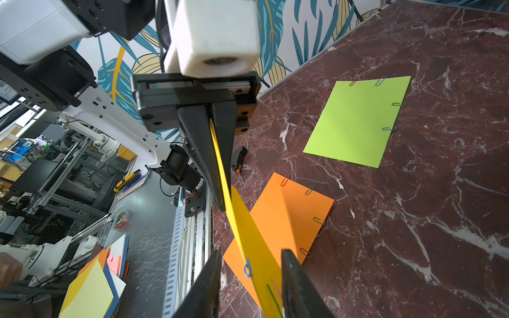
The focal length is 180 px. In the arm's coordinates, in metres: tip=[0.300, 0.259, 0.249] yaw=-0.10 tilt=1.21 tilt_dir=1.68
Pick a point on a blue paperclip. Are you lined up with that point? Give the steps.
Blue paperclip: at (250, 275)
Where the gripper would land if lowered vertically: (330, 295)
Gap right in the image: about -0.005 m
Gap up in the image: about -0.007 m, after correcting for the viewing angle (in raw pixels, the point is above the landing spot)
Image right, in the arm's axes = (cos(yaw), sin(yaw)) = (cos(-0.10), sin(-0.10)) = (0.995, -0.100)
Image up, in the arm's axes = (-sin(yaw), cos(yaw)) = (0.100, 0.995)
Move = gap right * image right + gap up * image up = -0.005 * (0.995, -0.100) + (-0.007) * (0.100, 0.995) = (-0.006, -0.006) m
Target = tip + move = (0.300, 0.259) + (-0.006, -0.006) = (0.294, 0.253) m
Length of the move = sqrt((-0.006)^2 + (-0.006)^2) = 0.008 m
Lined up (within 0.02 m)? 0.008 < 0.02, so yes
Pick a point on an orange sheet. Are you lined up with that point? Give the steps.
Orange sheet: at (285, 210)
Where the gripper would land if lowered vertically: (330, 295)
Gap right in the image: about -0.054 m
Gap up in the image: about 0.133 m
Image right, in the arm's axes = (cos(yaw), sin(yaw)) = (cos(-0.10), sin(-0.10)) = (0.995, -0.100)
Image up, in the arm's axes = (-sin(yaw), cos(yaw)) = (0.100, 0.995)
Move = gap right * image right + gap up * image up = -0.054 * (0.995, -0.100) + 0.133 * (0.100, 0.995) = (-0.040, 0.138) m
Target = tip + move = (0.300, 0.259) + (-0.040, 0.138) = (0.260, 0.397) m
Length of the move = sqrt((-0.040)^2 + 0.138^2) = 0.144 m
Lined up (within 0.02 m)? 0.144 >= 0.02, so no
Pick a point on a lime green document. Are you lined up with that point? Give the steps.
Lime green document: at (349, 137)
Where the gripper would land if lowered vertically: (330, 295)
Gap right in the image: about 0.103 m
Gap up in the image: about 0.247 m
Image right, in the arm's axes = (cos(yaw), sin(yaw)) = (cos(-0.10), sin(-0.10)) = (0.995, -0.100)
Image up, in the arm's axes = (-sin(yaw), cos(yaw)) = (0.100, 0.995)
Move = gap right * image right + gap up * image up = 0.103 * (0.995, -0.100) + 0.247 * (0.100, 0.995) = (0.127, 0.235) m
Target = tip + move = (0.300, 0.259) + (0.127, 0.235) = (0.427, 0.494) m
Length of the move = sqrt(0.127^2 + 0.235^2) = 0.267 m
Lined up (within 0.02 m)? 0.267 >= 0.02, so no
